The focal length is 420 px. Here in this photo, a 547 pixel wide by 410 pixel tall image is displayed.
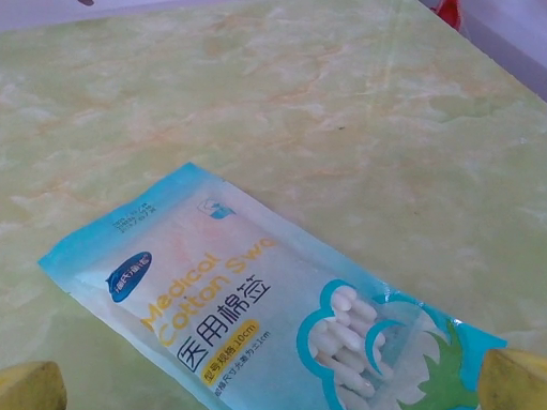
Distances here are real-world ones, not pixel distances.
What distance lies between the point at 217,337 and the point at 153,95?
0.193 meters

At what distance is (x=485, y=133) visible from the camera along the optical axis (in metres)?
0.260

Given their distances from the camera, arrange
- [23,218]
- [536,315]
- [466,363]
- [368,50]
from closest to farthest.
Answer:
[466,363]
[536,315]
[23,218]
[368,50]

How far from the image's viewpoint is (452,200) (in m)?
0.220

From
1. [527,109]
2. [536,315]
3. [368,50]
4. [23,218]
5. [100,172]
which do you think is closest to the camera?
[536,315]

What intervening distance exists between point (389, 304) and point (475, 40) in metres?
0.320

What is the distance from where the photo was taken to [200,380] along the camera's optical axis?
0.141m

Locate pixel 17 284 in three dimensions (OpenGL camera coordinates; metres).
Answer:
(-0.115, -0.036, -0.182)

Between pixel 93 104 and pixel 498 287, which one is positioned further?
pixel 93 104

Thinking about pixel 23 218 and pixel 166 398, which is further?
pixel 23 218

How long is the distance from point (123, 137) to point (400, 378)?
0.203 meters

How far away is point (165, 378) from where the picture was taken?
15.5 centimetres

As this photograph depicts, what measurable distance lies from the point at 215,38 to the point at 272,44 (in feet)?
0.157

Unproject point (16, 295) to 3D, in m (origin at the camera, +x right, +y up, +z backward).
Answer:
(-0.113, -0.040, -0.178)

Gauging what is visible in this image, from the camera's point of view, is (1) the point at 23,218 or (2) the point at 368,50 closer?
(1) the point at 23,218

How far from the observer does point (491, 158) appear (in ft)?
0.799

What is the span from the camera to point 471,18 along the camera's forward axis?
382mm

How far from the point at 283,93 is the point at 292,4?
14.8cm

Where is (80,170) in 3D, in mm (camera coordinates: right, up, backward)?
(-109, 19, -233)

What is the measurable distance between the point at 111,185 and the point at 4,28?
26.6cm

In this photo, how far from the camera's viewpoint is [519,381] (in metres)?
0.080

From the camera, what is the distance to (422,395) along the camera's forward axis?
0.450ft

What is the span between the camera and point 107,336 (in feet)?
0.545
